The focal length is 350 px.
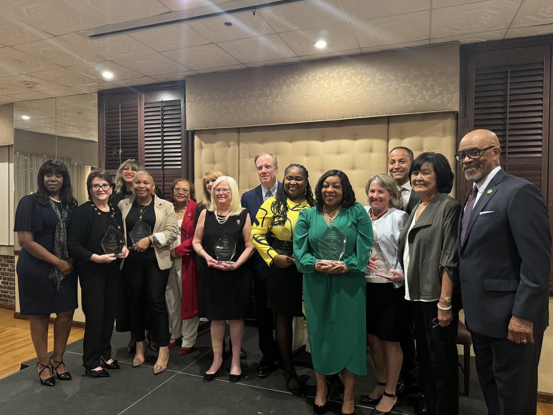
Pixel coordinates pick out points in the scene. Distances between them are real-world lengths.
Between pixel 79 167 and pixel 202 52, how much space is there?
2899 millimetres

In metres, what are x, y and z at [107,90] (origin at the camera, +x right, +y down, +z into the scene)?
(-2.27, -1.57, 4.69)

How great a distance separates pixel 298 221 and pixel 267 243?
33cm

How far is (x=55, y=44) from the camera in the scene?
3209 millimetres

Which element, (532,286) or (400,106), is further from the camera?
(400,106)

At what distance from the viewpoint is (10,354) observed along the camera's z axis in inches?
162

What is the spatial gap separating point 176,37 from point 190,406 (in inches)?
114

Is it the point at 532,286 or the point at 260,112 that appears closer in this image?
the point at 532,286

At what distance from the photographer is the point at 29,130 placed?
5.42m

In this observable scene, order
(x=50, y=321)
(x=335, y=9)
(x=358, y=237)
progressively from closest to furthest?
1. (x=358, y=237)
2. (x=335, y=9)
3. (x=50, y=321)

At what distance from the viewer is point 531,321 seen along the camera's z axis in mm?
1519

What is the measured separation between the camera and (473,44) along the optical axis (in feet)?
10.5

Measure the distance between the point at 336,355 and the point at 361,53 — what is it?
2777 millimetres

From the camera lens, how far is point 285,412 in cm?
222

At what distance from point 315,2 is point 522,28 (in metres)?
1.80

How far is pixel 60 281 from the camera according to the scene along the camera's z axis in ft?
8.41

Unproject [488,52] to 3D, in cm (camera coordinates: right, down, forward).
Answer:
(192, -141, 317)

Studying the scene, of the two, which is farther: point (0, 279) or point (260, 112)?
point (0, 279)

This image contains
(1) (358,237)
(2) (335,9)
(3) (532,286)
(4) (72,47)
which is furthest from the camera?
(4) (72,47)

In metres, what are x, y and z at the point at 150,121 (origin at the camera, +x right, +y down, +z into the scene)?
(-1.63, -1.10, 4.50)

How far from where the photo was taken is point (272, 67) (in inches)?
149

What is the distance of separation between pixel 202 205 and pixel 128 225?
0.59m

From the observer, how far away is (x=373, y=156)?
352cm
